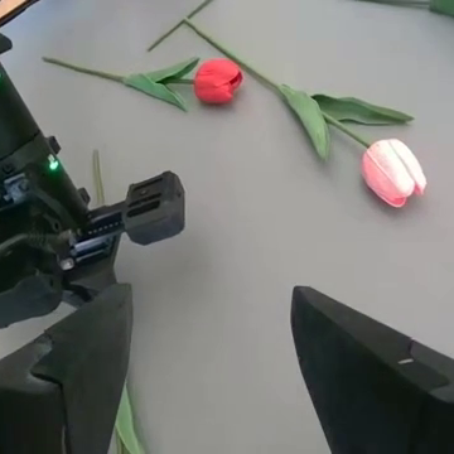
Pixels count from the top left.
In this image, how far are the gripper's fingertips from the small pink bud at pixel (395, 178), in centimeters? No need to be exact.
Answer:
21 cm
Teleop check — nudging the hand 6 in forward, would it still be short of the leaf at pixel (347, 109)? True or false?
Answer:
True
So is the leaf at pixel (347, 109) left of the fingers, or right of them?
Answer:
Right
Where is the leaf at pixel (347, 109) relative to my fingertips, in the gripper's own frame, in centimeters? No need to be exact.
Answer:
Right by 12 cm, up by 3 cm and forward by 24 cm
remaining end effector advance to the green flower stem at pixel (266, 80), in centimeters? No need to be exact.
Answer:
30 cm
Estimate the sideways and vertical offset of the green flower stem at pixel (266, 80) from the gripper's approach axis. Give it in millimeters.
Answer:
Right by 71 mm and up by 53 mm
